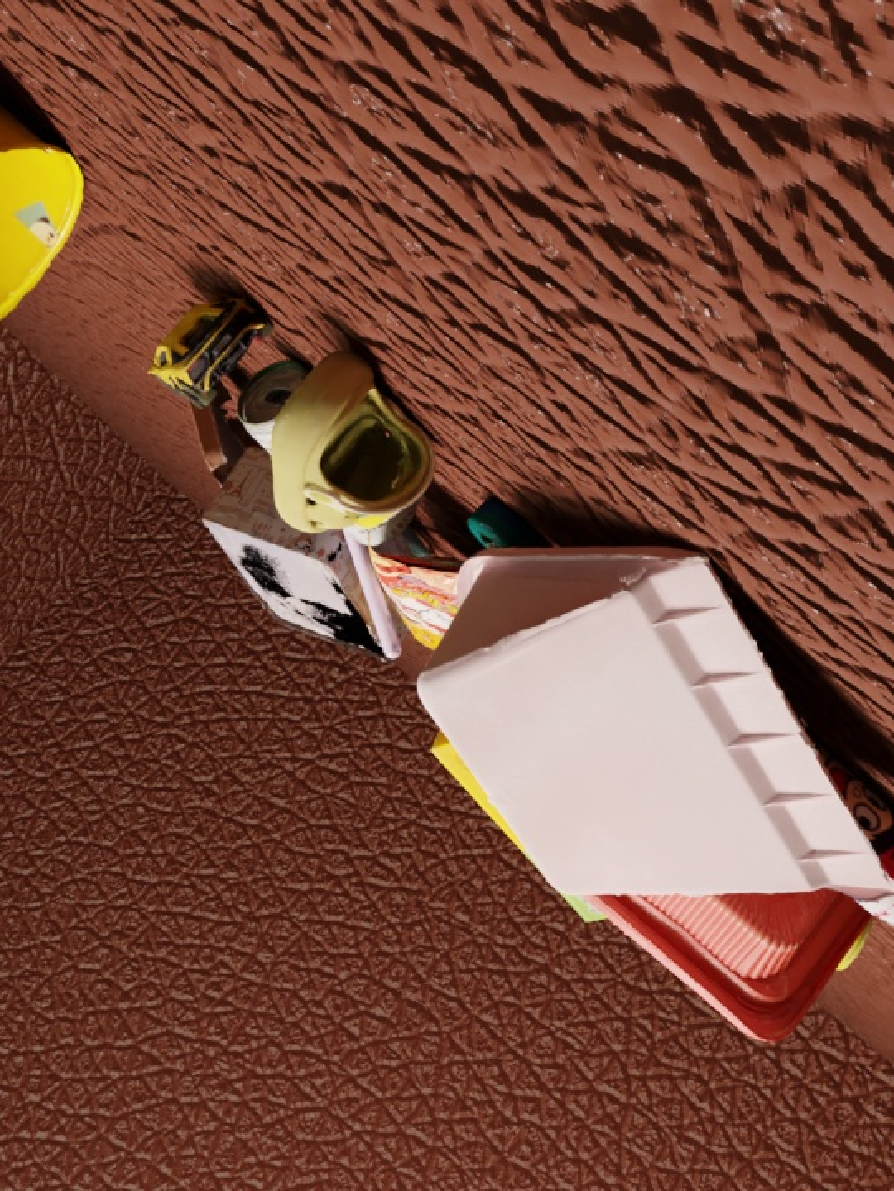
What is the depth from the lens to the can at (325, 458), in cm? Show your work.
Edges: (340, 351), (340, 530)
Actual size across the view ~ 12.3 cm
Size in the image = 530 - 351 = 179 px
Focal length ~ 1520 px
Depth = focal length * actual size / size in the image = 1520 * 12.3 / 179 = 104.4 cm
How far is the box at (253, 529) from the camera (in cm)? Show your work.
Edges: (273, 364), (391, 661)
Actual size across the view ~ 26.6 cm
Size in the image = sqrt((391 - 273)**2 + (661 - 364)**2) = 320 px
Depth = focal length * actual size / size in the image = 1520 * 26.6 / 320 = 126.3 cm
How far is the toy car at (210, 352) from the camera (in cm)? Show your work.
Edges: (247, 296), (177, 394)
Actual size across the view ~ 7.9 cm
Size in the image = sqrt((247 - 177)**2 + (394 - 296)**2) = 120 px
Depth = focal length * actual size / size in the image = 1520 * 7.9 / 120 = 100.1 cm
